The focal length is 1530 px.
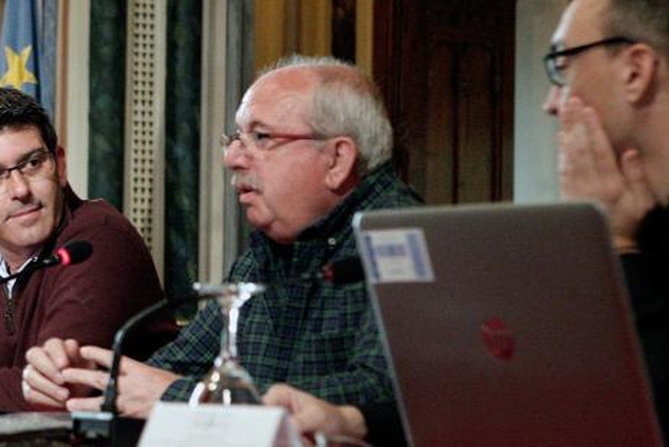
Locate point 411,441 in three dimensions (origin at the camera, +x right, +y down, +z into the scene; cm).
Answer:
(10, 28, 197)

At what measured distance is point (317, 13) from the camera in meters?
6.03

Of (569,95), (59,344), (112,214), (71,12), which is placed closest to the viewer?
(569,95)

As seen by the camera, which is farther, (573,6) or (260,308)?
(260,308)

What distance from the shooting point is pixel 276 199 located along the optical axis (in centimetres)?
329

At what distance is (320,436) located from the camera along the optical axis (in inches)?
83.4

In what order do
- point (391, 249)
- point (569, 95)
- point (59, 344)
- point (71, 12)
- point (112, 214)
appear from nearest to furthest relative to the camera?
point (391, 249)
point (569, 95)
point (59, 344)
point (112, 214)
point (71, 12)

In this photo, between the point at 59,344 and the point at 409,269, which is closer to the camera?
the point at 409,269

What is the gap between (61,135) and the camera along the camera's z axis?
5.56 meters

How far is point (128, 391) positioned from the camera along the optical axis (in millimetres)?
2882

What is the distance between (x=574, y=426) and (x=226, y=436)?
1.33 feet

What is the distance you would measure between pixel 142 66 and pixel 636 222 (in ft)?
11.5

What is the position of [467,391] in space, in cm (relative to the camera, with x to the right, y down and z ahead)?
(16, 20, 182)

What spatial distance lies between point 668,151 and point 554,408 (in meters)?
0.80

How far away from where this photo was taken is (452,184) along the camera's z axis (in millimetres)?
6507

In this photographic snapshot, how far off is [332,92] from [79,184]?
95.0 inches

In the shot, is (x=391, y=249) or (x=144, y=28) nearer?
(x=391, y=249)

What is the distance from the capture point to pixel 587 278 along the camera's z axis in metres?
1.65

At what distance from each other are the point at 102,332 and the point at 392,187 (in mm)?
940

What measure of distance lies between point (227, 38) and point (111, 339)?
6.87ft

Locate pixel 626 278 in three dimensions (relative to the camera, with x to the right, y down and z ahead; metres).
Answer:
(0.44, 0.08, 2.28)

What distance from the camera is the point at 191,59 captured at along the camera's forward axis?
5613 millimetres

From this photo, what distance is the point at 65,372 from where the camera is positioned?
293 centimetres
